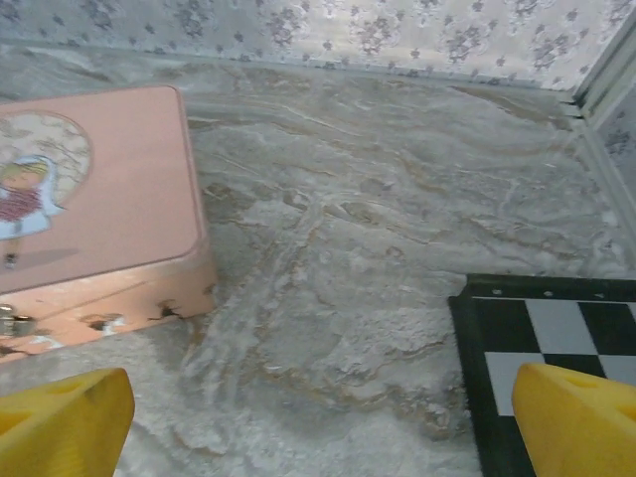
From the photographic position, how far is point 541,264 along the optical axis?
0.351 meters

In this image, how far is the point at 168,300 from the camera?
26.6 centimetres

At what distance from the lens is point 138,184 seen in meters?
0.257

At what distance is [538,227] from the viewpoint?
377 mm

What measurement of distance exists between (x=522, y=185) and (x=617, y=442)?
39.1 cm

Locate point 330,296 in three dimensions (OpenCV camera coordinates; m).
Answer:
(0.009, 0.048, 0.319)

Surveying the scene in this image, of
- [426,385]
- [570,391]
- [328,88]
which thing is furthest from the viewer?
[328,88]

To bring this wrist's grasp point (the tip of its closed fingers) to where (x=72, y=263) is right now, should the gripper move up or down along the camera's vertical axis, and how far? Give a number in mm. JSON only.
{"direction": "up", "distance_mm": 21}

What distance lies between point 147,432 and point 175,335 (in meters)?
0.067

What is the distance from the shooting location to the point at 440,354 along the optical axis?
29.7cm

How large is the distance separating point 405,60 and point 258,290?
1.164ft

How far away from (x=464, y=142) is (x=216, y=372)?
35.4 centimetres

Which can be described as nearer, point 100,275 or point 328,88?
point 100,275

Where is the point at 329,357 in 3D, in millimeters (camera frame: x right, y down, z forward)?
(7, 89, 290)

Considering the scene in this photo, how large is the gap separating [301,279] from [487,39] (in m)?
0.378

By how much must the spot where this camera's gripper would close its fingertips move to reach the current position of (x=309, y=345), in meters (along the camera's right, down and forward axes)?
(-0.009, 0.046, 0.201)

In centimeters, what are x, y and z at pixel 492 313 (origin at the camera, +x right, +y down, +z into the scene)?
(12.3, 5.4, 27.6)

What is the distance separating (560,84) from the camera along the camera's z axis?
509 millimetres

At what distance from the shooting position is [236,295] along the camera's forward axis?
313 millimetres

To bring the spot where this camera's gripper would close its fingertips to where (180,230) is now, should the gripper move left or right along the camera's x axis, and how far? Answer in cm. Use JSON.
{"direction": "left", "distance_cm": 8.7}

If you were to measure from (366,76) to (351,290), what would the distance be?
1.005ft

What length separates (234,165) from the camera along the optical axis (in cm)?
39.2

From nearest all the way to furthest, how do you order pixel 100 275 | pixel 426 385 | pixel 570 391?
pixel 570 391 < pixel 100 275 < pixel 426 385

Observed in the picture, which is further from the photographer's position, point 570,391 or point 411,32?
point 411,32

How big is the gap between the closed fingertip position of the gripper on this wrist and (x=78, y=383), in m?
0.054

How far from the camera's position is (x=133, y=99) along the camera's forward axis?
0.299m

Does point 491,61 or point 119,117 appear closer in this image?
point 119,117
